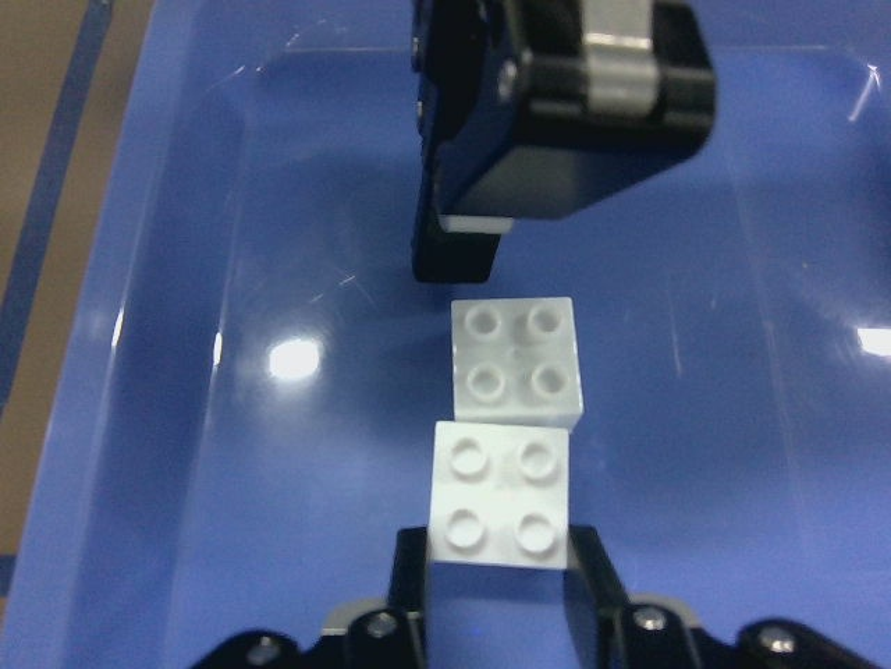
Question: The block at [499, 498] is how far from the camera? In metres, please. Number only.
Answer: 0.149

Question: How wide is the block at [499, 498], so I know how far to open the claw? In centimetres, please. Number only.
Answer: 3.1

